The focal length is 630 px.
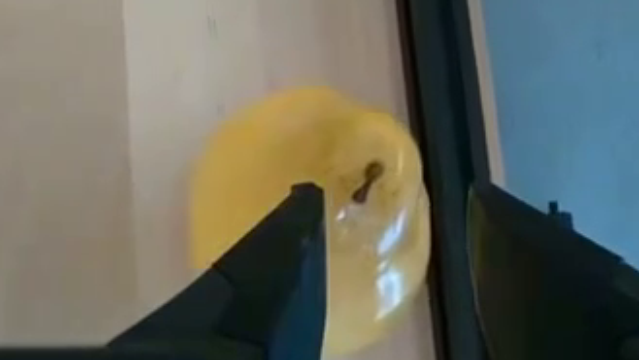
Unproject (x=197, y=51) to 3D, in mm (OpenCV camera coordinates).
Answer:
(-42, -44, 211)

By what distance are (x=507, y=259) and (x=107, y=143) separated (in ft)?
0.492

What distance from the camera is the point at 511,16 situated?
120.3 cm

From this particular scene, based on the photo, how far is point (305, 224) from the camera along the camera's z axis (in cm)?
9.0

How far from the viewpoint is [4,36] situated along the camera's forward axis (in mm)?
196

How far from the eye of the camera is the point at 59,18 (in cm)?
20.0

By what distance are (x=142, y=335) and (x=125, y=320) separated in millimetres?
147

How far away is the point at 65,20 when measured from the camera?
201mm

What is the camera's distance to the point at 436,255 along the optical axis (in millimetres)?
223

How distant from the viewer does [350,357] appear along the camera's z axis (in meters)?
0.218

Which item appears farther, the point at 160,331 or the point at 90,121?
the point at 90,121

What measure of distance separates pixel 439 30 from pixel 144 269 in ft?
0.430

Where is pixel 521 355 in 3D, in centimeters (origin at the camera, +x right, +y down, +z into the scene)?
(2.7, 2.3, 8.5)

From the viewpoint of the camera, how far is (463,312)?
0.220 metres

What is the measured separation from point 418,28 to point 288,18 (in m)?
0.048

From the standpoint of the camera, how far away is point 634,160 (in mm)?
1256

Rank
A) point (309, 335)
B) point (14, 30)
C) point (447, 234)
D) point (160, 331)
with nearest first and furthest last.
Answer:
point (160, 331), point (309, 335), point (14, 30), point (447, 234)

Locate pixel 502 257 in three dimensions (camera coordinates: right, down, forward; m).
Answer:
(0.026, 0.011, 0.089)

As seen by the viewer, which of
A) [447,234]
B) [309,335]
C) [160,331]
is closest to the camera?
[160,331]

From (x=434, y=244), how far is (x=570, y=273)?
0.494 ft

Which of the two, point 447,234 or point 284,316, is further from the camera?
point 447,234

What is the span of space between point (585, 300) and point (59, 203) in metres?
0.169
